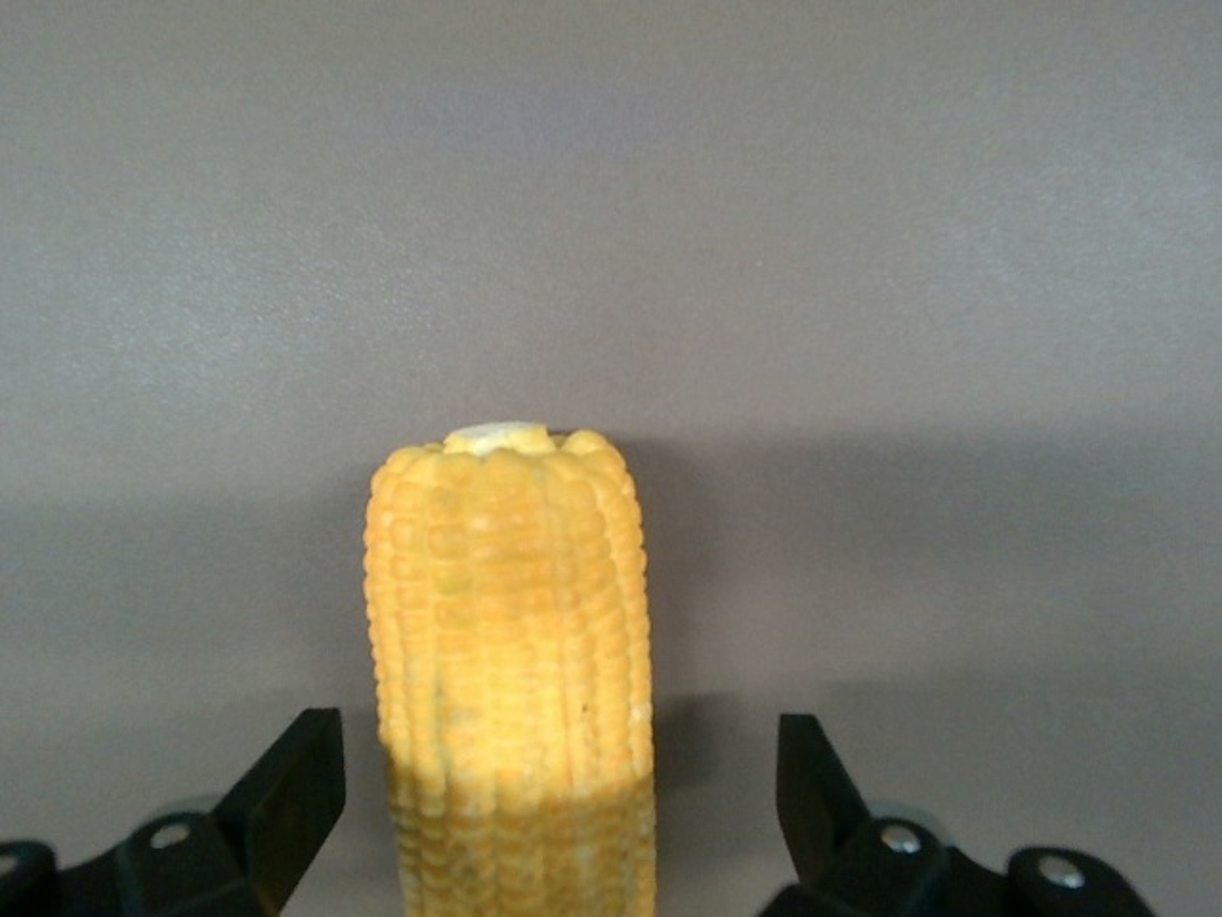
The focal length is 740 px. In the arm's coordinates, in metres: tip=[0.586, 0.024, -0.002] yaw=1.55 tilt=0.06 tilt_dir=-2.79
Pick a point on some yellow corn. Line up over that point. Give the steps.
Yellow corn: at (512, 633)
Where the gripper would land: (567, 730)
Offset right in the picture ≈ -0.005 m
Offset up in the picture ≈ 0.035 m
Picture right, in the arm's axes = (cos(yaw), sin(yaw)) = (cos(1.55), sin(1.55)) = (0.021, 1.000)
Picture up, in the arm's axes = (-sin(yaw), cos(yaw)) = (-1.000, 0.021)
Move = offset right × picture right + offset up × picture up = -0.005 × (0.021, 1.000) + 0.035 × (-1.000, 0.021) = (-0.035, -0.004) m
New position = tip + move = (0.586, 0.024) + (-0.035, -0.004) = (0.551, 0.020) m
Length of the move = √((-0.035)² + (-0.004)²) = 0.035 m
Lined up to begin with (within 0.02 m)? 0.035 ≥ 0.02, so no
